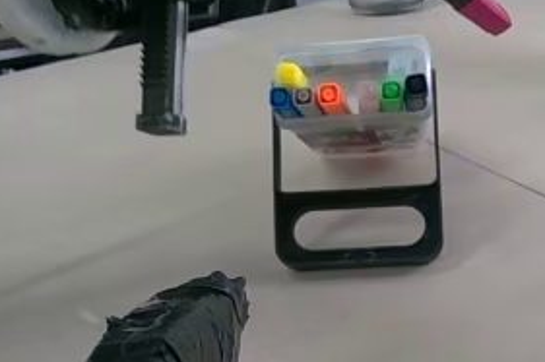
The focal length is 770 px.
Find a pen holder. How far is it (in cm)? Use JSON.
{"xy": [359, 155], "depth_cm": 39.1}
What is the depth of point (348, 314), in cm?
31.6
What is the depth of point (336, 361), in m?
0.291
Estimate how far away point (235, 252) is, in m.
0.368
